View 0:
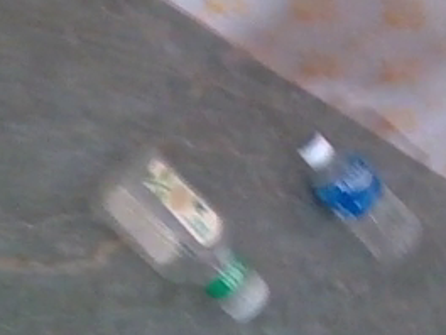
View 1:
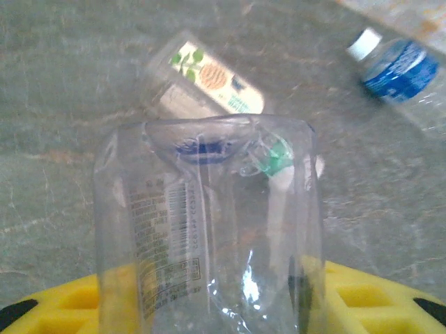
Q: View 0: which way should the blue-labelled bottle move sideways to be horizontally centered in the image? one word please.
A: Left
